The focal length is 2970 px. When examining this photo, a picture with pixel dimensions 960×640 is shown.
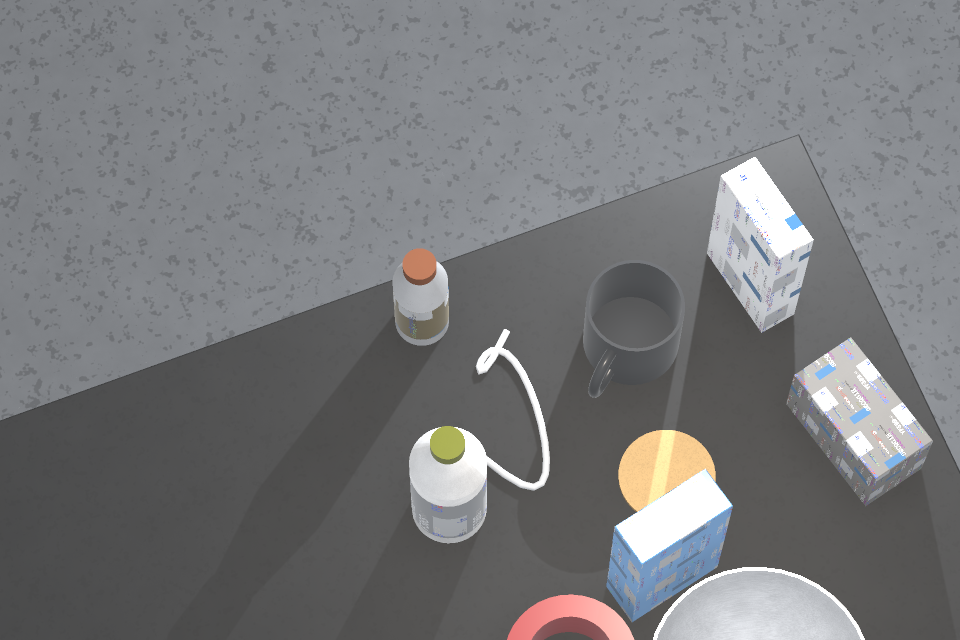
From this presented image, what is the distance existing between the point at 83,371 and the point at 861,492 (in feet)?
3.978

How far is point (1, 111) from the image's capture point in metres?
3.675

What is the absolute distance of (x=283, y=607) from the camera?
2.630 metres

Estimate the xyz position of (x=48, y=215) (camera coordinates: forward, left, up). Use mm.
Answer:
(3622, 527, 128)

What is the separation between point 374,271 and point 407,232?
2.56 inches

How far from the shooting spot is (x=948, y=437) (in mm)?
3515

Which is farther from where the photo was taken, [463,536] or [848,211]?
[848,211]

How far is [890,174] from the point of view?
364.4 cm

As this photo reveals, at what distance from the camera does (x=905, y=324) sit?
3.570 m

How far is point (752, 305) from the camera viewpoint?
2.710 m

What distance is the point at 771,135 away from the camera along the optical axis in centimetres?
366.4

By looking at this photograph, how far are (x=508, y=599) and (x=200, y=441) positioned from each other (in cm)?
31.6

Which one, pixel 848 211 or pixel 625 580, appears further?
pixel 848 211

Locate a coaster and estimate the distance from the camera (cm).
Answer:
(660, 466), 267.6 cm

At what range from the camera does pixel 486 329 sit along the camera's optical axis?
107.47 inches

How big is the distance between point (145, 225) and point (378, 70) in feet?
1.155

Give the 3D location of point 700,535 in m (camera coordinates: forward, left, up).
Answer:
(2.504, -0.186, -0.182)
